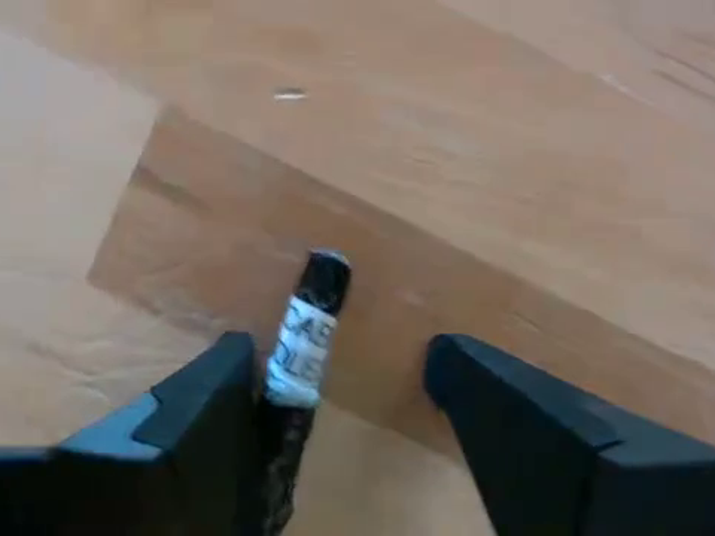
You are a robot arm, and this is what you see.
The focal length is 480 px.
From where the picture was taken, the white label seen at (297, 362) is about 10 centimetres away.
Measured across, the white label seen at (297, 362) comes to 1 centimetre.
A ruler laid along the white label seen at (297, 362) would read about 2 centimetres.
